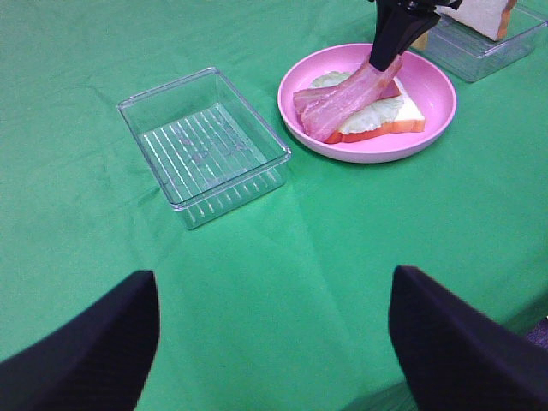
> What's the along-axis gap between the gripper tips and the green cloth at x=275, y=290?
8.9 in.
